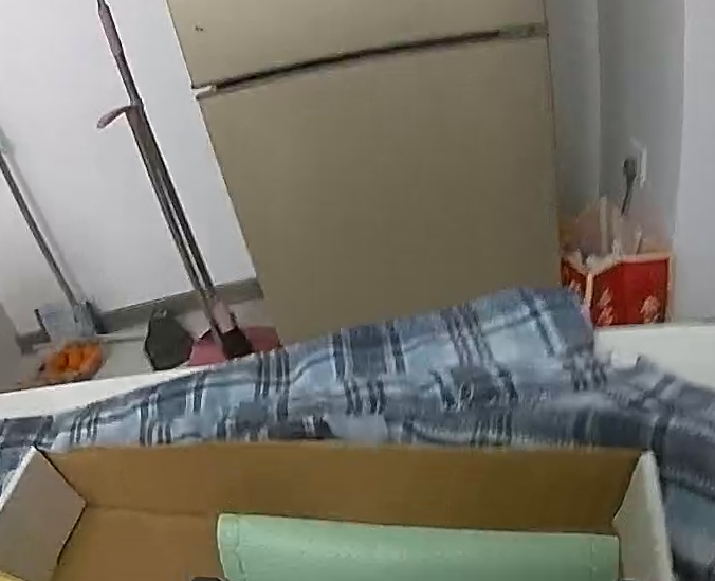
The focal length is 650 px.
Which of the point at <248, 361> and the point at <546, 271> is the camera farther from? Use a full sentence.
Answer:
Of the two, the point at <248, 361> and the point at <546, 271>, the farther is the point at <546, 271>.
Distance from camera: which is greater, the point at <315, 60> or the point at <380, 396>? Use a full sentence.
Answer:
Of the point at <315, 60> and the point at <380, 396>, the one sitting further away is the point at <315, 60>.
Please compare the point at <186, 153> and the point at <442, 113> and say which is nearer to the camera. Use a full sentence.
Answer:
Weighing the point at <186, 153> against the point at <442, 113> for camera distance, the nearer is the point at <442, 113>.
